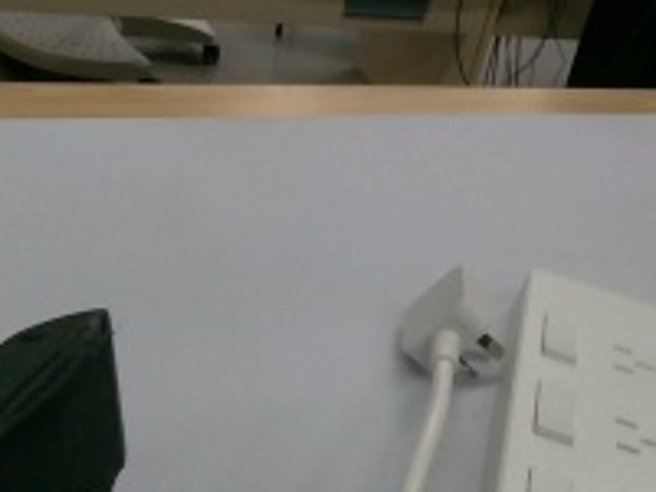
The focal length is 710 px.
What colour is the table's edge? light wood brown
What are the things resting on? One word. Table
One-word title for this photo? Electrical
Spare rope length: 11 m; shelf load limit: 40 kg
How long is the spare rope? 11 m
Farther one, point (437,11) or point (447,319)? Point (437,11).
Work out how far the power strip near (608,477) is from the camera's viewpoint. 8.9 inches.
